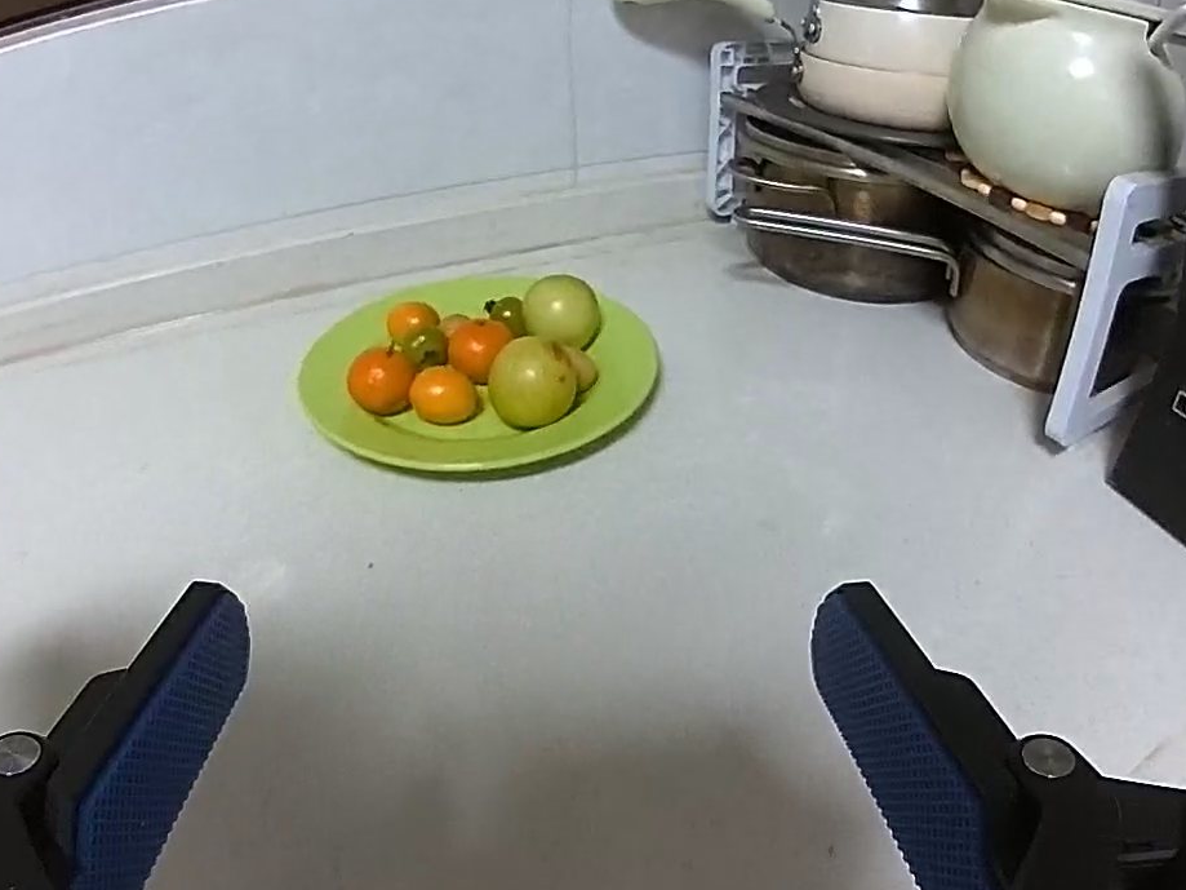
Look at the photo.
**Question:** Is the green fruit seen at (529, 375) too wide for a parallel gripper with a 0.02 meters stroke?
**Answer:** Yes

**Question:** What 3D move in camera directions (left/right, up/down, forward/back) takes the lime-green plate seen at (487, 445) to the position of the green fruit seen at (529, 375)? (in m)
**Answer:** Right: 0.023 meters, then up: 0.037 meters, then forward: 0.003 meters

